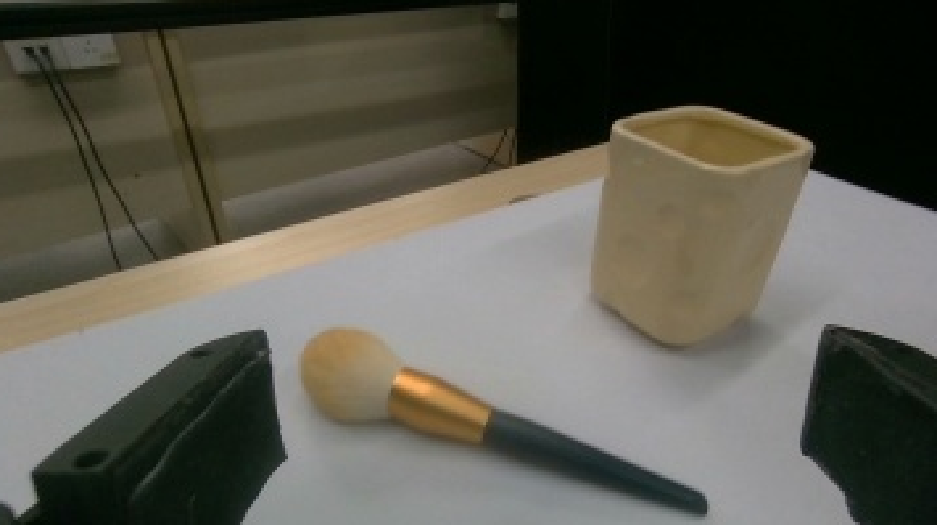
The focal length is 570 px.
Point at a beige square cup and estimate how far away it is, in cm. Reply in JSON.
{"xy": [706, 167], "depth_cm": 25.9}
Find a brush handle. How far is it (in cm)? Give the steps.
Location: (518, 439)
Opposite edges: (486, 426), (707, 500)
Apparent span = √((707 - 486)² + (500 - 426)²) = 233 px
True span ≈ 9.6 cm
Distance from the camera = focal length · true span / apparent span = 570 · 9.6 / 233 = 23.5 cm
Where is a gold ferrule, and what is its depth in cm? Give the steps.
Location: (434, 407)
Opposite edges: (392, 392), (487, 424)
Apparent span = √((487 - 392)² + (424 - 392)²) = 100 px
True span ≈ 4.5 cm
Distance from the camera = focal length · true span / apparent span = 570 · 4.5 / 100 = 25.6 cm
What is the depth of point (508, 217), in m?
0.450
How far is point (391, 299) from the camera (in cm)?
35.5
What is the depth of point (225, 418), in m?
0.078
